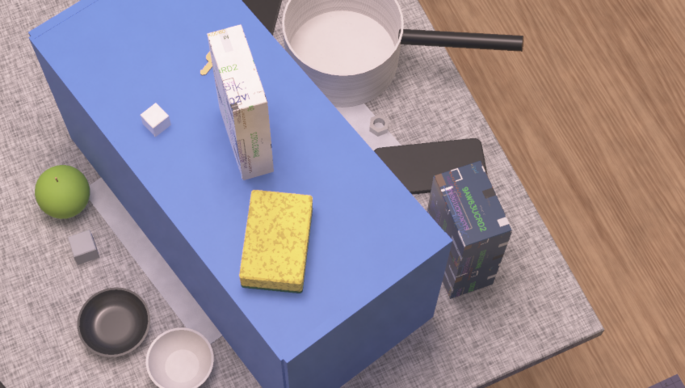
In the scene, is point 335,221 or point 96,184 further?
point 96,184

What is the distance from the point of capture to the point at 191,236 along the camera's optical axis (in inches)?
53.46

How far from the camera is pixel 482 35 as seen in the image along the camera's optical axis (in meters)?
1.651

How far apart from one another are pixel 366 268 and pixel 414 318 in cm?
22.0

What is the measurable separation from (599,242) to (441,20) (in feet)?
2.128

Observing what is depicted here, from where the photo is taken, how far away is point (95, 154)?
1586 mm

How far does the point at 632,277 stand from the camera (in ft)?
8.420

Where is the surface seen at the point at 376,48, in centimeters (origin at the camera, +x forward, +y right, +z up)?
(176.9, 5.1, 21.5)

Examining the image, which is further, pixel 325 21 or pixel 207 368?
pixel 325 21

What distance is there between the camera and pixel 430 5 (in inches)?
112.01

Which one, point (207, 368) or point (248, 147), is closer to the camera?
point (248, 147)

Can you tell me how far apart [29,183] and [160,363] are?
12.98 inches

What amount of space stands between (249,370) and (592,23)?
1.579m

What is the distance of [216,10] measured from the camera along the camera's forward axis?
1.483 m

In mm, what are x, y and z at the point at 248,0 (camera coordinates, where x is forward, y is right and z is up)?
(1798, -141, 289)

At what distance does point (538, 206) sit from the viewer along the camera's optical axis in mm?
2632

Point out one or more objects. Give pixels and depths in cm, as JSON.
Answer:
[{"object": "bowl", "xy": [113, 322], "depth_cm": 159.1}, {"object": "cube", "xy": [83, 246], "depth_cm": 160.6}]

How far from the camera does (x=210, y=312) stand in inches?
61.12
